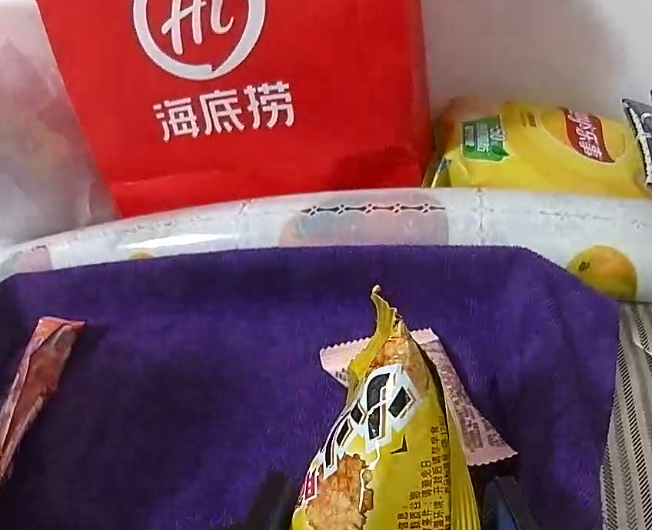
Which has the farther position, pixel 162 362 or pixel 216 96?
pixel 216 96

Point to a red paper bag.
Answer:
(244, 44)

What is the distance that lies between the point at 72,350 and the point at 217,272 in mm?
105

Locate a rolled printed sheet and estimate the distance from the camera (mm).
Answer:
(381, 227), 226 mm

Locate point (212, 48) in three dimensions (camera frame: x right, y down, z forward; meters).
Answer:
(-0.065, -0.123, 0.241)

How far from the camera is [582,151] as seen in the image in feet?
0.855

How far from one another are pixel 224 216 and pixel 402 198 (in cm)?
9.5

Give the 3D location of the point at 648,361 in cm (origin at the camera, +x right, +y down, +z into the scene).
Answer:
(15.0, 3.9, 18.1)

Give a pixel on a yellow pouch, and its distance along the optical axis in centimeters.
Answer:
[543,150], 26.2 centimeters

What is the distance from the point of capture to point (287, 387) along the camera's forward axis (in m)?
0.198

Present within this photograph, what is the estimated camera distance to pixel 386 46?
8.59 inches

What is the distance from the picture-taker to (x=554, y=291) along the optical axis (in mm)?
182

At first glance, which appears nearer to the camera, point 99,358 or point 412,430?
point 412,430

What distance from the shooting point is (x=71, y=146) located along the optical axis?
0.336 meters

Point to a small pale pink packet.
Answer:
[458, 404]

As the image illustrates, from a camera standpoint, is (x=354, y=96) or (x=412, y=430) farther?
(x=354, y=96)

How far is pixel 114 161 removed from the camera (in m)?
0.309

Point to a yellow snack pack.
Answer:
(373,521)

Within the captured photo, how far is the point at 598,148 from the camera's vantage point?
26.3 centimetres

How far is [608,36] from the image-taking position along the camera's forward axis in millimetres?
271

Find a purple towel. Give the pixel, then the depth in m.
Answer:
(197,367), 0.219 m

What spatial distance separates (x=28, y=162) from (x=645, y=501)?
16.95 inches

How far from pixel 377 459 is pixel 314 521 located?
0.019 meters
